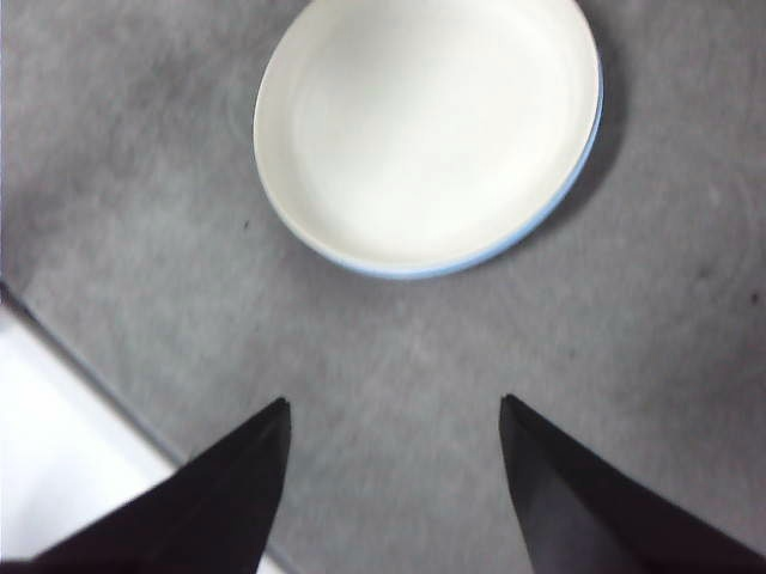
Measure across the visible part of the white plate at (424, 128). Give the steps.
True size ~ 20.1 cm
Opposite edges: (254, 139), (593, 139)
Size in the image = 593 - 254 = 339 px
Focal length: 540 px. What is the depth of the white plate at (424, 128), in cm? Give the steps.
Depth = focal length * true size / size in the image = 540 * 20.1 / 339 = 32.0 cm
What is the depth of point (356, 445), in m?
0.31
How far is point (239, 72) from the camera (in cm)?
41.0
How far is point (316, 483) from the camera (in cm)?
31.2
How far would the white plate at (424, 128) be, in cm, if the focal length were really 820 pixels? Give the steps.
Depth = focal length * true size / size in the image = 820 * 20.1 / 339 = 48.6 cm
